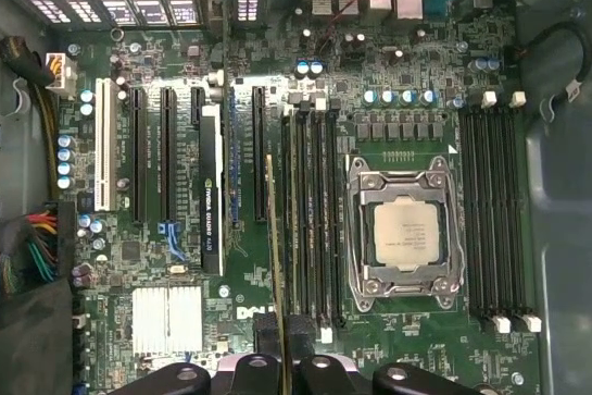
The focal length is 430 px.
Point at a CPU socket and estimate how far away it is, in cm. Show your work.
Location: (401, 213)
Endpoints: (401, 171), (406, 296)
Span in pixels = √((406 - 401)² + (296 - 171)²) = 125 px
Actual span ≈ 8.3 cm
Distance = focal length × actual span / span in pixels = 430 × 8.3 / 125 = 28.6 cm
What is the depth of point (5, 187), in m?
0.24
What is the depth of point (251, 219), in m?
0.29
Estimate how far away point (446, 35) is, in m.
0.30
